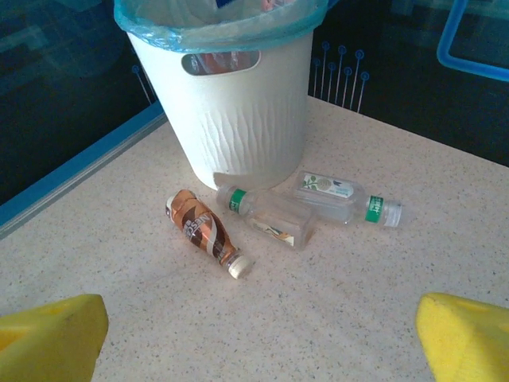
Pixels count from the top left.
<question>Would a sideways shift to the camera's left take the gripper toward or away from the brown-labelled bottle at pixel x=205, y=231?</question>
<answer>toward</answer>
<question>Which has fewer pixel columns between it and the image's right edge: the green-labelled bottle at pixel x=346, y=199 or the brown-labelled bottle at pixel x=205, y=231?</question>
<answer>the green-labelled bottle</answer>
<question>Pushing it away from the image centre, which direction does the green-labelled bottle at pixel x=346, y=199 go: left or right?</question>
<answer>right</answer>
